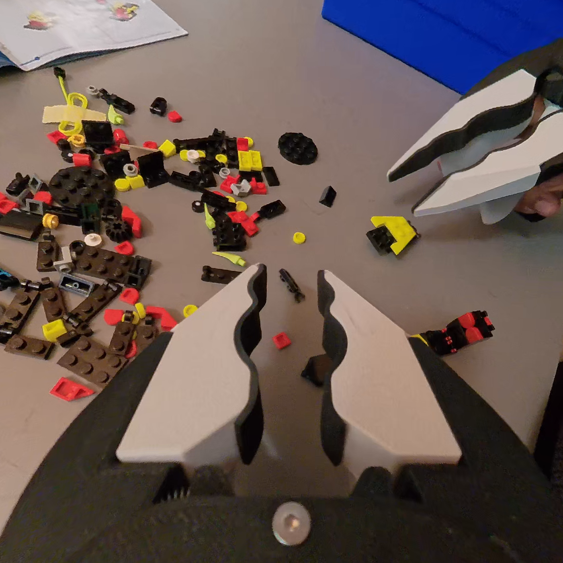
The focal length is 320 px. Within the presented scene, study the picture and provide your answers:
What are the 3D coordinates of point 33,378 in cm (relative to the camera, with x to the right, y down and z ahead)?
(-10.9, 4.4, 14.6)

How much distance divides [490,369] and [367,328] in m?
0.162

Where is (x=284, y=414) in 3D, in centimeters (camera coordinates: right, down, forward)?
(0.2, 6.9, 16.1)

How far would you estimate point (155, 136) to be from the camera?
23.4 cm

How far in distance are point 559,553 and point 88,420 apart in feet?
0.293

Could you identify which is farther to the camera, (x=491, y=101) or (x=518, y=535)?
(x=491, y=101)

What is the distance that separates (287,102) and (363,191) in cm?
10.6

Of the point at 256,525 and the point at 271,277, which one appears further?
the point at 271,277

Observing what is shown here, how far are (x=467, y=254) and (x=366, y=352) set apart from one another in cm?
21.1

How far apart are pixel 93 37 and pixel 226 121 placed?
4.63 inches

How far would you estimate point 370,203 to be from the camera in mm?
253

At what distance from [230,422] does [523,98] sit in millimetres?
242

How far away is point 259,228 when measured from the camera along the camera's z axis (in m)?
0.216

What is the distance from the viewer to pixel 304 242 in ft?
0.720

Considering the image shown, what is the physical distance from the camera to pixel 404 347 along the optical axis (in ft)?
0.289

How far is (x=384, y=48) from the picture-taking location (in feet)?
1.230

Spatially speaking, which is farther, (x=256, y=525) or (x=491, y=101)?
(x=491, y=101)

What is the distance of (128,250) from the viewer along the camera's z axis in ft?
0.607

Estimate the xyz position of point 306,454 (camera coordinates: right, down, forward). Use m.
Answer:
(0.013, 0.086, 0.154)

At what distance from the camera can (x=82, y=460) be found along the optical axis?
0.204 ft

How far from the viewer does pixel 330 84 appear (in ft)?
1.051
